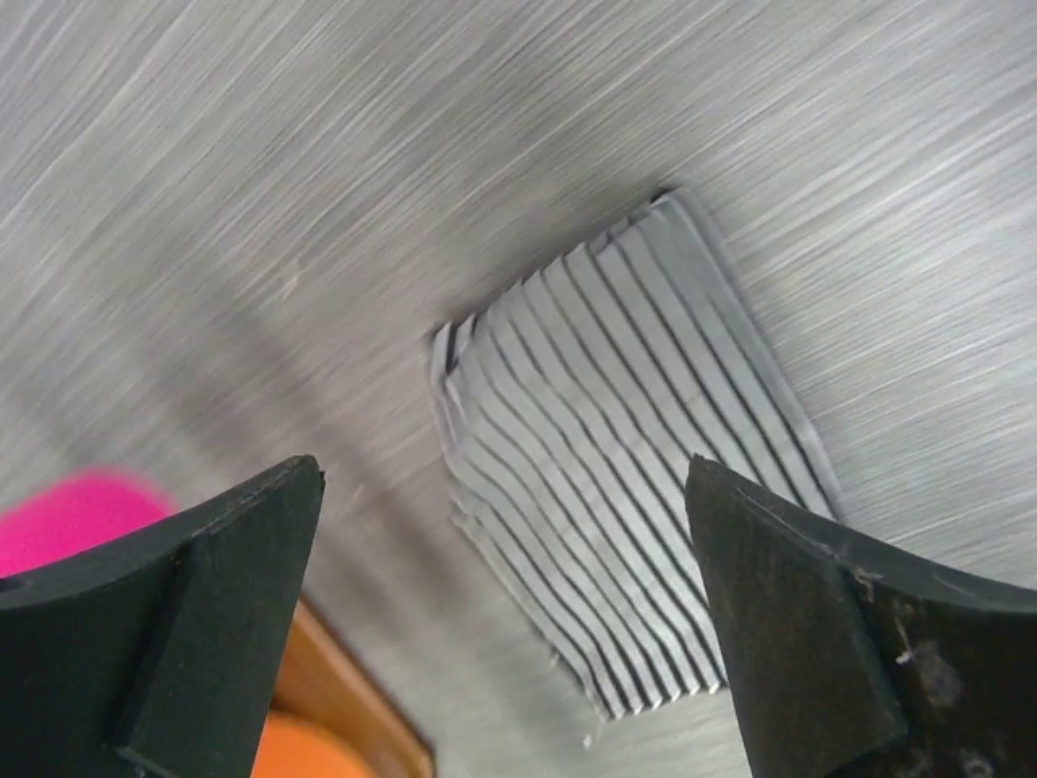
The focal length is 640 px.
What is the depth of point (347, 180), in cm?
27.0
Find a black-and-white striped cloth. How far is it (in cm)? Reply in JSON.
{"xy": [618, 365], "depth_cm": 27.3}
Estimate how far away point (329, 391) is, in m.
0.31
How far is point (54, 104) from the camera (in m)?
0.29
